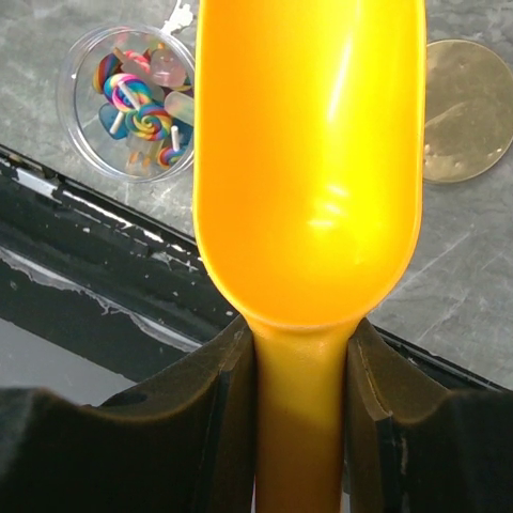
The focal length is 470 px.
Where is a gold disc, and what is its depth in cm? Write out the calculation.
Location: (472, 102)
Edge pixels: (470, 177), (474, 43)
Span in the image = √((474 − 470)² + (177 − 43)²) = 134 px
Real span ≈ 7.7 cm
Distance from the camera = focal length × real span / span in the image = 470 × 7.7 / 134 = 27.0 cm
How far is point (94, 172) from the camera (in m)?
0.321
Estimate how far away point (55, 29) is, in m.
0.300
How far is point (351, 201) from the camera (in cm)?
12.5
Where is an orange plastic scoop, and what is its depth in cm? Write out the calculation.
Location: (309, 82)
Edge pixels: (202, 256), (409, 256)
Span in the image = 409 − 202 = 207 px
Real span ≈ 5.2 cm
Distance from the camera = focal length × real span / span in the image = 470 × 5.2 / 207 = 11.8 cm
